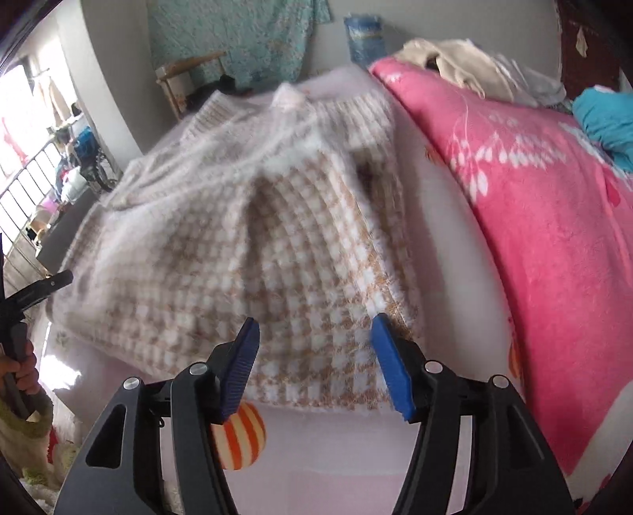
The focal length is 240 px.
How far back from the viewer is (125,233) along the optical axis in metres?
0.20

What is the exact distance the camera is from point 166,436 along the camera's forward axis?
11.1cm

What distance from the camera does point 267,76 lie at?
1347 mm

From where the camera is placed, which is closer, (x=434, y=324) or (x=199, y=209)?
(x=434, y=324)

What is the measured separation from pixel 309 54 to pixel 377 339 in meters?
1.90

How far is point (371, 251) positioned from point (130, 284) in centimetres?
17.2

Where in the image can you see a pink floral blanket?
(534, 222)

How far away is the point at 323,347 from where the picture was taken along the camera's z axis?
12.2 cm

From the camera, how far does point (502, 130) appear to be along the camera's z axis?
0.18 metres

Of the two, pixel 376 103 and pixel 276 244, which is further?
pixel 376 103

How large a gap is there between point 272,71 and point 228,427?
191.0 centimetres

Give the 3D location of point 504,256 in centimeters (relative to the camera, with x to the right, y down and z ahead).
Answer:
(13.9, -0.5, 13.8)

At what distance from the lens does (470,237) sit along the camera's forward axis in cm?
14.9

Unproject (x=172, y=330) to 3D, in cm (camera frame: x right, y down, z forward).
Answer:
(-8.9, 4.3, 13.1)

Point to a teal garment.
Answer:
[605,119]

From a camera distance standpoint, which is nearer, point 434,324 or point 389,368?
point 389,368

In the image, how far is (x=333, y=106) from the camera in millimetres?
272

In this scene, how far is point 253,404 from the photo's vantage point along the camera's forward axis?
0.12m

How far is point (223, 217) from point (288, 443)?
159mm
